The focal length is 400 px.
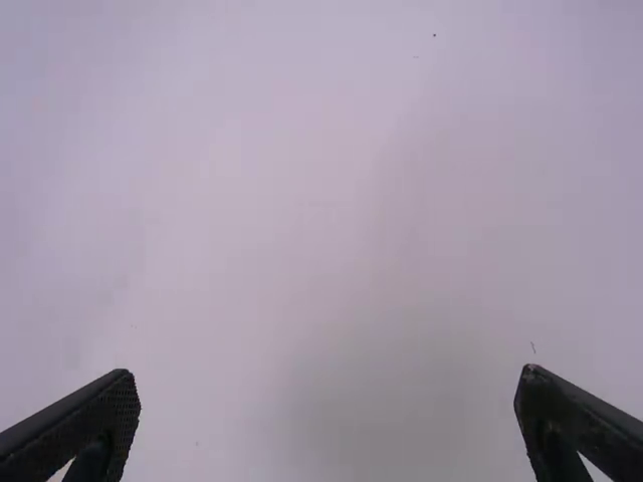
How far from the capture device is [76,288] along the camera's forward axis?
0.210m

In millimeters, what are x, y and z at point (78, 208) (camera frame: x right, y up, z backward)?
(-139, 21, -223)

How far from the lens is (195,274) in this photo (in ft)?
0.669

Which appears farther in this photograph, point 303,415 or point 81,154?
point 81,154

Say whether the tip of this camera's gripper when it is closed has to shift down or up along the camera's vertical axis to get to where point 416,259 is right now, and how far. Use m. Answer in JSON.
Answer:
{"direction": "up", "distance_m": 0.028}

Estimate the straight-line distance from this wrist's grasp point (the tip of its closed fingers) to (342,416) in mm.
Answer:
94

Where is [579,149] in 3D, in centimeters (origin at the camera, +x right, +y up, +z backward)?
(12.9, 4.9, -19.6)

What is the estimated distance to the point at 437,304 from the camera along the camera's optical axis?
0.608 feet

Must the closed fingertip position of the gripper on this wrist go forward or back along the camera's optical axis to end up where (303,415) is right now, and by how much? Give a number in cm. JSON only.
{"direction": "forward", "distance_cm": 8.5}

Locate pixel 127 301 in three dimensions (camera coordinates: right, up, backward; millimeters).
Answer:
(-102, -29, -205)

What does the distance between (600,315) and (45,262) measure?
282 mm

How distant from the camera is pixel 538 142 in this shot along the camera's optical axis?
20.0 cm

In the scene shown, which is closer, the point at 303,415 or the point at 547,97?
the point at 303,415

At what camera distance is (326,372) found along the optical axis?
18.4 centimetres

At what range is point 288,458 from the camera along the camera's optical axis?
176 mm

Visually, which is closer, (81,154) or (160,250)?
(160,250)

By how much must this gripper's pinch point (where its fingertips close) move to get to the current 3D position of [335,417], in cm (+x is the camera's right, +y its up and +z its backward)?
(0.5, -4.3, -8.4)

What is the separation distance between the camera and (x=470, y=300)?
0.603 ft

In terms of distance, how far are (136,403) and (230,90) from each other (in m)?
0.187

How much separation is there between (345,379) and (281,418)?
3.4 cm

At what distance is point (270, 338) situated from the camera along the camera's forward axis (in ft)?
0.626

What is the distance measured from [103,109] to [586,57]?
27.6cm

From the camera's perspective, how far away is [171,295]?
0.664ft

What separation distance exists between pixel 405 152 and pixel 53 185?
0.203 metres

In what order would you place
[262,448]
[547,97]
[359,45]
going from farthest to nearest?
[359,45] → [547,97] → [262,448]

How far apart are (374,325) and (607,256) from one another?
113 mm

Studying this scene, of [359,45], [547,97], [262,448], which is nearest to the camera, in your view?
[262,448]
